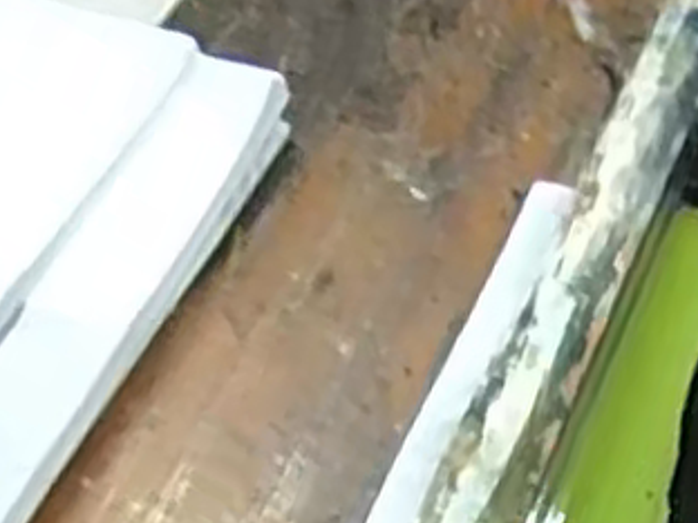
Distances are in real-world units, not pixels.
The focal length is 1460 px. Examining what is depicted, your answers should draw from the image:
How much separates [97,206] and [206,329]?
7.1cm

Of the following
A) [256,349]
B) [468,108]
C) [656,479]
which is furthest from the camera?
[468,108]

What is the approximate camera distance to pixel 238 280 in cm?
64.1

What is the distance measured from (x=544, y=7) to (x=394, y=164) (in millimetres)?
133

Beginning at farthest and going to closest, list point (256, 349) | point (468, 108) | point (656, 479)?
point (468, 108) > point (256, 349) > point (656, 479)

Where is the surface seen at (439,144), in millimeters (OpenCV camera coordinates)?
(43, -56, 695)

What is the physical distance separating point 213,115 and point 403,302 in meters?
0.120

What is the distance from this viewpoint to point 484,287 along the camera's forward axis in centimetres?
62.1

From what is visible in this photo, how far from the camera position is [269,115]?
26.00 inches

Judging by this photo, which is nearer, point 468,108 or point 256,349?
point 256,349

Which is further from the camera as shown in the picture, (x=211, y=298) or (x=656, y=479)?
(x=211, y=298)

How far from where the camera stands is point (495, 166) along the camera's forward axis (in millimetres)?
678

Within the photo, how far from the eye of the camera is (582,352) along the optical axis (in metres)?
0.541

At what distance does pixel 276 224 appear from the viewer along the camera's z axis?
2.184 ft

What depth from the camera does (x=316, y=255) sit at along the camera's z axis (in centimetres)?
65.1

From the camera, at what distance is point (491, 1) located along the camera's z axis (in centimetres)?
76.3

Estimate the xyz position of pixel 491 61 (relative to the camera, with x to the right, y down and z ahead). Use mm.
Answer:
(71, -100, 727)

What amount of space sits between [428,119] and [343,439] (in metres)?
0.192

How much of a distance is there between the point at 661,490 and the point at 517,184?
17.6 cm

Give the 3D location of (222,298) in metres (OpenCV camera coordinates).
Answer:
(-0.055, 0.016, 0.634)

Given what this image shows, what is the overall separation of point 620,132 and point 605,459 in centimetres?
14.6

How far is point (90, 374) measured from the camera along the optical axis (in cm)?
57.8

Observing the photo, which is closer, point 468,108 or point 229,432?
point 229,432
